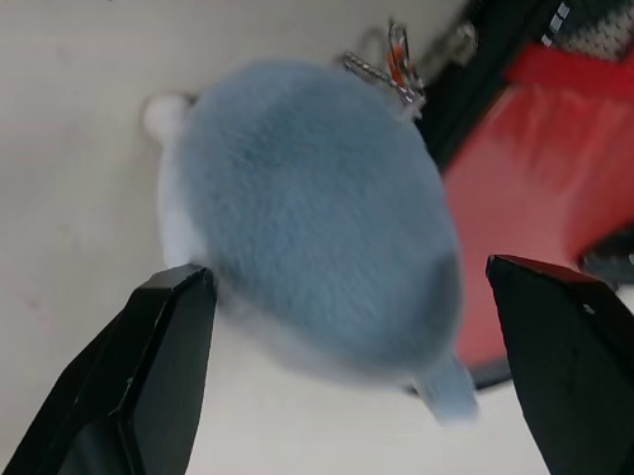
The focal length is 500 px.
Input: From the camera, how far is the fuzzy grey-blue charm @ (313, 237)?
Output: 9.3 cm
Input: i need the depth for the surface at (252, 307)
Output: 9.7 cm
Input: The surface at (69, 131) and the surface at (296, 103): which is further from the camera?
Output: the surface at (69, 131)
